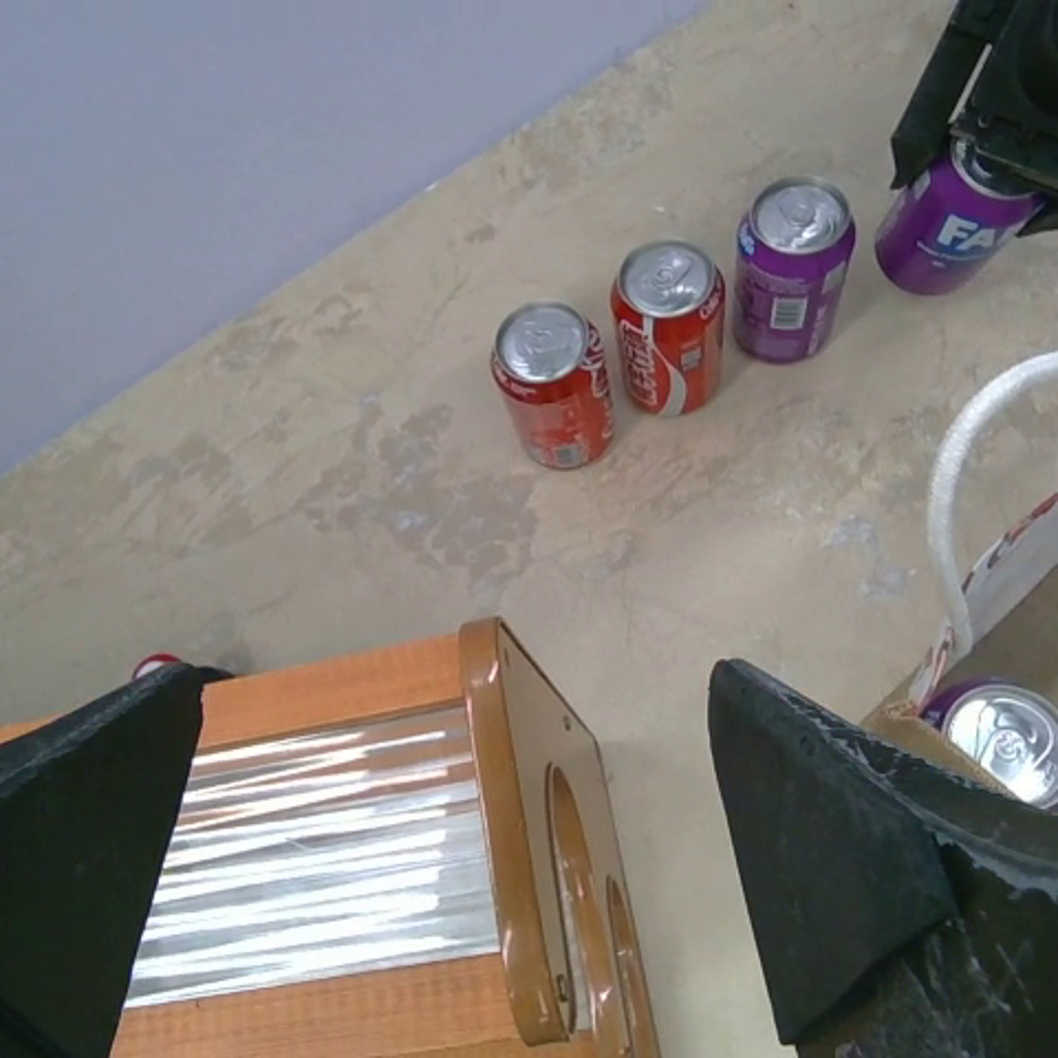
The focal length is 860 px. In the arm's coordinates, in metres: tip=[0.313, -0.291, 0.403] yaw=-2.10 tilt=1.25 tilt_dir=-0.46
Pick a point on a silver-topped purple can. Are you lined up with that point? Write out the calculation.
Silver-topped purple can: pixel (1008, 739)
Going straight down, the gripper lands at: (543, 762)
Gap right in the picture ≈ 0.175 m
Gap up in the picture ≈ 0.027 m
Picture right, in the arm's axes = (cos(yaw), sin(yaw)) = (cos(-2.10), sin(-2.10)) = (-0.505, -0.863)
Picture up, in the arm's axes = (-sin(yaw), cos(yaw)) = (0.863, -0.505)
Move = gap right × picture right + gap up × picture up = 0.175 × (-0.505, -0.863) + 0.027 × (0.863, -0.505) = (-0.065, -0.165) m
New position = tip + move = (0.313, -0.291) + (-0.065, -0.165) = (0.248, -0.456) m
Distance to move = √((-0.065)² + (-0.165)²) = 0.177 m
Lined up (within 0.02 m)? 0.177 ≥ 0.02, so no
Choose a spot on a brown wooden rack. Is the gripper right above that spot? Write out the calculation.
Brown wooden rack: pixel (336, 684)
Going straight down, the gripper lands at: (543, 762)
Gap right in the picture ≈ -0.059 m
Gap up in the picture ≈ 0.023 m
Picture right, in the arm's axes = (cos(yaw), sin(yaw)) = (cos(-2.10), sin(-2.10)) = (-0.505, -0.863)
Picture up, in the arm's axes = (-sin(yaw), cos(yaw)) = (0.863, -0.505)
Move = gap right × picture right + gap up × picture up = -0.059 × (-0.505, -0.863) + 0.023 × (0.863, -0.505) = (0.050, 0.039) m
New position = tip + move = (0.313, -0.291) + (0.050, 0.039) = (0.363, -0.252) m
Distance to move = √(0.050² + 0.039²) = 0.063 m
Lined up (within 0.02 m)? 0.063 ≥ 0.02, so no
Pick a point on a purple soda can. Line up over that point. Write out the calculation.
Purple soda can: pixel (794, 267)
Going straight down, the gripper lands at: (543, 762)
Gap right in the picture ≈ 0.121 m
Gap up in the picture ≈ 0.288 m
Picture right, in the arm's axes = (cos(yaw), sin(yaw)) = (cos(-2.10), sin(-2.10)) = (-0.505, -0.863)
Picture up, in the arm's axes = (-sin(yaw), cos(yaw)) = (0.863, -0.505)
Move = gap right × picture right + gap up × picture up = 0.121 × (-0.505, -0.863) + 0.288 × (0.863, -0.505) = (0.187, -0.250) m
New position = tip + move = (0.313, -0.291) + (0.187, -0.250) = (0.500, -0.541) m
Distance to move = √(0.187² + (-0.250)²) = 0.312 m
Lined up before moving (within 0.02 m)? 0.312 ≥ 0.02, so no
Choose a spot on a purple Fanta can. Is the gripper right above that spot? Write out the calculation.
Purple Fanta can: pixel (942, 221)
Going straight down, the gripper lands at: (543, 762)
Gap right in the picture ≈ 0.197 m
Gap up in the picture ≈ 0.296 m
Picture right, in the arm's axes = (cos(yaw), sin(yaw)) = (cos(-2.10), sin(-2.10)) = (-0.505, -0.863)
Picture up, in the arm's axes = (-sin(yaw), cos(yaw)) = (0.863, -0.505)
Move = gap right × picture right + gap up × picture up = 0.197 × (-0.505, -0.863) + 0.296 × (0.863, -0.505) = (0.156, -0.319) m
New position = tip + move = (0.313, -0.291) + (0.156, -0.319) = (0.469, -0.610) m
Distance to move = √(0.156² + (-0.319)²) = 0.355 m
Lined up (within 0.02 m)? 0.355 ≥ 0.02, so no
